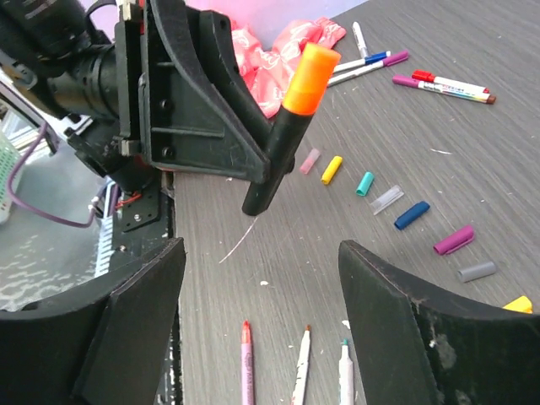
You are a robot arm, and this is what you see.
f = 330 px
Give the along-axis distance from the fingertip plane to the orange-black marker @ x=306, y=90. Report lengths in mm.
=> 68
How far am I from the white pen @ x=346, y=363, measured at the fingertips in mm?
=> 219
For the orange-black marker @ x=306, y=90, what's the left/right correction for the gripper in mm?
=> right by 23
